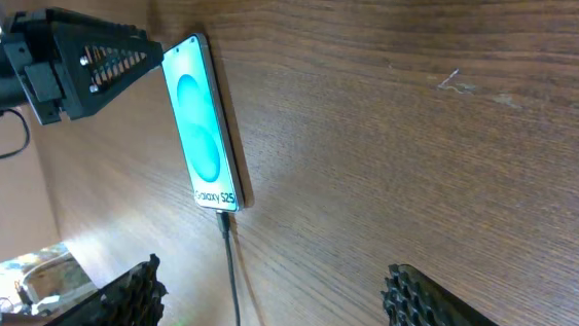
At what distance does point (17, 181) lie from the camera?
30.80 inches

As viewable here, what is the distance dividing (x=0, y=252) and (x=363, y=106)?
1020mm

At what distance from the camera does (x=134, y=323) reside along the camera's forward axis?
7.7 centimetres

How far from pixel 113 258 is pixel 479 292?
0.601 m

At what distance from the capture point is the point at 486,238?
6.41 inches

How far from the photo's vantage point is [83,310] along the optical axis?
6.3 cm

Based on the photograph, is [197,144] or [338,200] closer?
[338,200]

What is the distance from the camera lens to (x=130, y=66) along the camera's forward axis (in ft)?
0.875

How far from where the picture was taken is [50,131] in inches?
26.53

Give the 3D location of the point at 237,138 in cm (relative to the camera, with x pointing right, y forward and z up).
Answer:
(-4.3, 26.9, 2.0)

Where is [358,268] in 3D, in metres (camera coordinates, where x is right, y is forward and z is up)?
(0.045, 0.220, -0.069)

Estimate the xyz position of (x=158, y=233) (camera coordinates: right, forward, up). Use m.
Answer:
(-0.169, 0.425, -0.092)

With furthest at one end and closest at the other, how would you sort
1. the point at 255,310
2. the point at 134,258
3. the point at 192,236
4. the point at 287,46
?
the point at 134,258 > the point at 192,236 > the point at 255,310 > the point at 287,46

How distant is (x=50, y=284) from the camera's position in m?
2.141

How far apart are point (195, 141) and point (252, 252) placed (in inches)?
4.33

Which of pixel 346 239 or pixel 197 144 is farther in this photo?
pixel 197 144

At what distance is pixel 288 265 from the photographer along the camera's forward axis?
0.267 m

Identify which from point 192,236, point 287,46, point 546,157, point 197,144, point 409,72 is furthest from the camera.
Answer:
point 192,236

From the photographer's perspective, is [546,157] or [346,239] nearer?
[546,157]

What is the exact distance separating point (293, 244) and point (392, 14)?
17.0cm

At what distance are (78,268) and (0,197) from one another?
1802 millimetres

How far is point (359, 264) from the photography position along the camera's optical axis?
218 millimetres

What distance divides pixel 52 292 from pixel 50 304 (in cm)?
10.1
